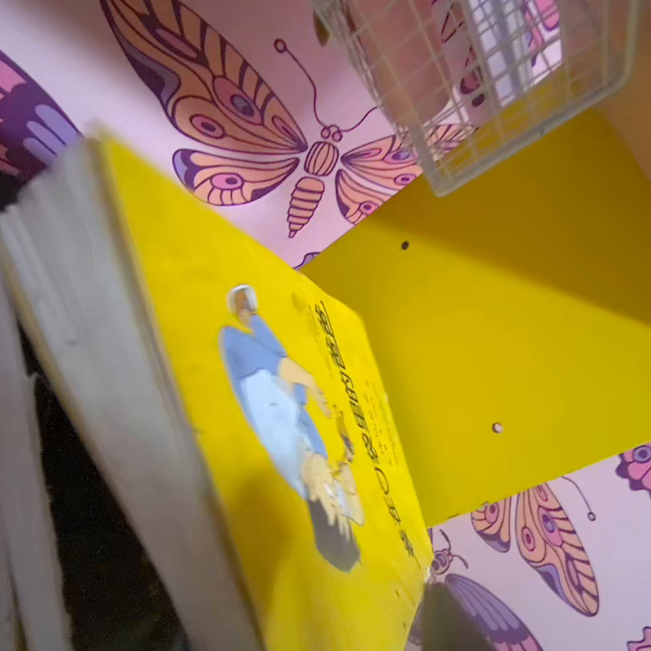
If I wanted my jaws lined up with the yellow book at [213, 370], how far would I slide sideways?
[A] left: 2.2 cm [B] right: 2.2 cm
[A] left: 2.2 cm
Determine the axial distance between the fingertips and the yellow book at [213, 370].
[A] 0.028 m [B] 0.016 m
[A] 0.028 m
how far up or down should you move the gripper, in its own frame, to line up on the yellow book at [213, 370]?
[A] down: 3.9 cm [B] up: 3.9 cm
[B] up: 3.9 cm
